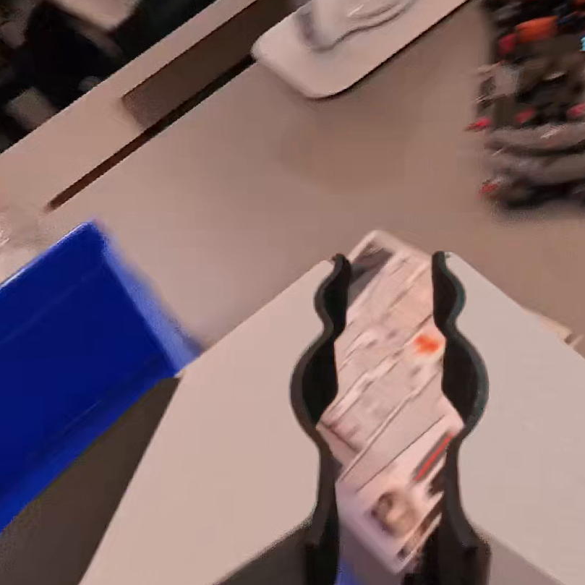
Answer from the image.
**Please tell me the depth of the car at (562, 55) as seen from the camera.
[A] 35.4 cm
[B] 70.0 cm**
A

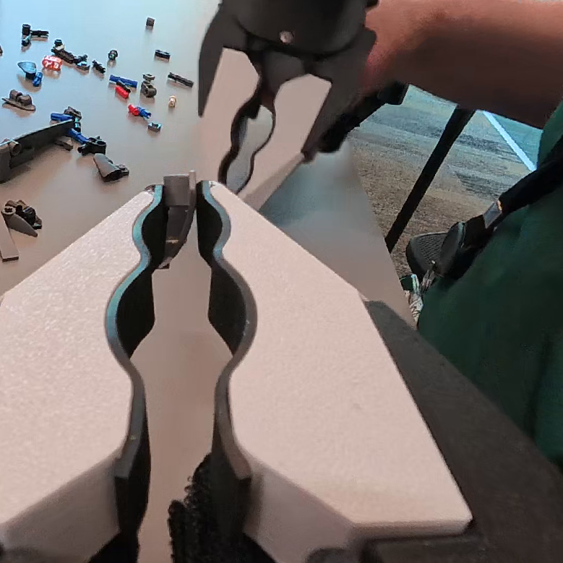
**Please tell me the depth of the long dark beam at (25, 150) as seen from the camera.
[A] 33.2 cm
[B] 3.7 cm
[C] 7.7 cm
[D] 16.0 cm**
A

